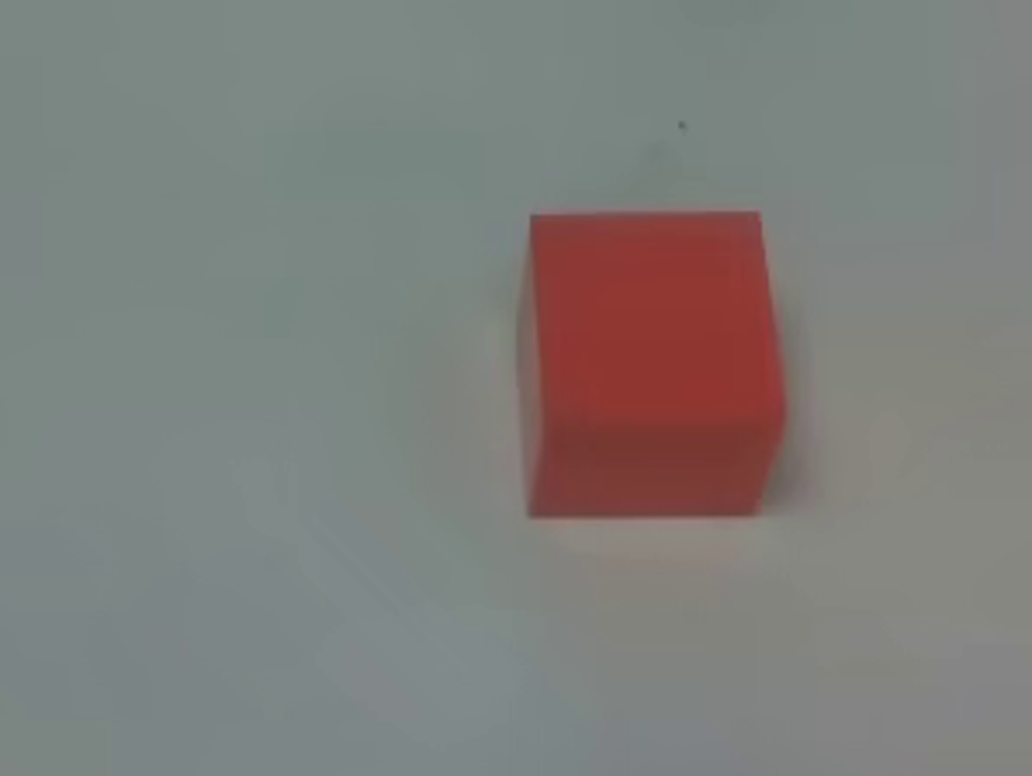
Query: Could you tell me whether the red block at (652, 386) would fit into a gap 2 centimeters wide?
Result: nope
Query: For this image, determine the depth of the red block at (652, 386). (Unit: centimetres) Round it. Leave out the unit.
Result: 35
